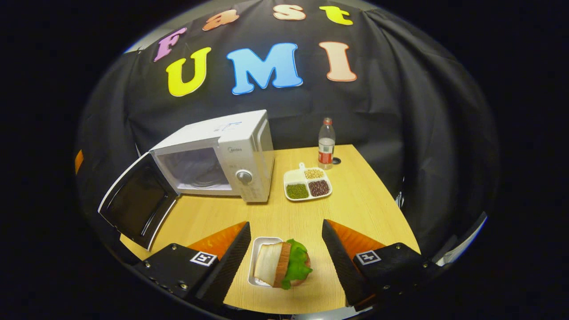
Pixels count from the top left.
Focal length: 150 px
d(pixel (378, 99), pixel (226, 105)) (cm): 81
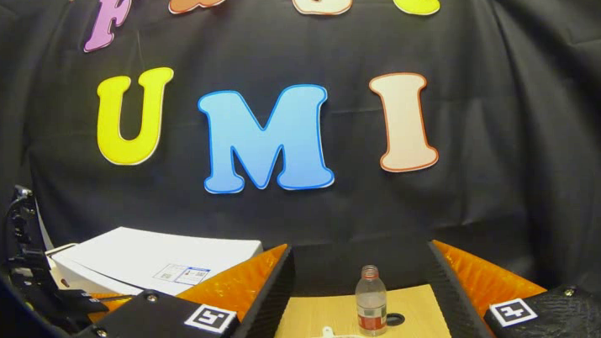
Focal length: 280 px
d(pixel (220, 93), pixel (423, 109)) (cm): 57
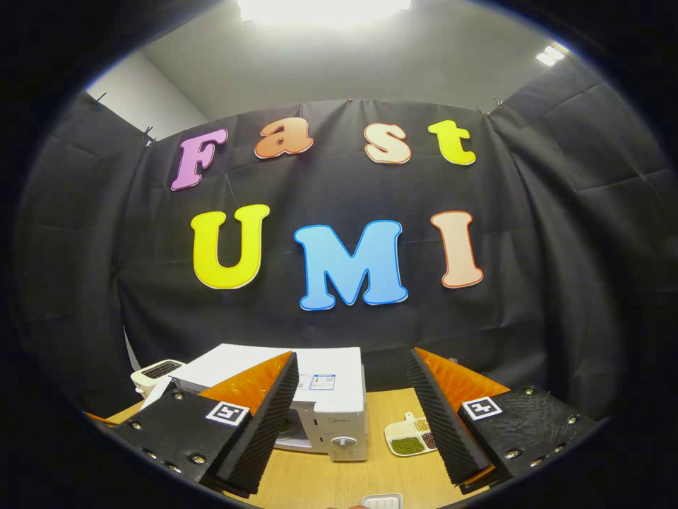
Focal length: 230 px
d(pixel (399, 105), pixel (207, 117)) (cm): 206
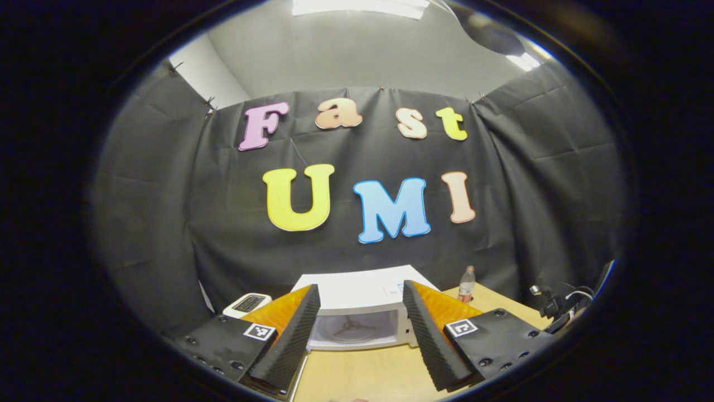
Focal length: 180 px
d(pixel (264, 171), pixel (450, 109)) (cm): 129
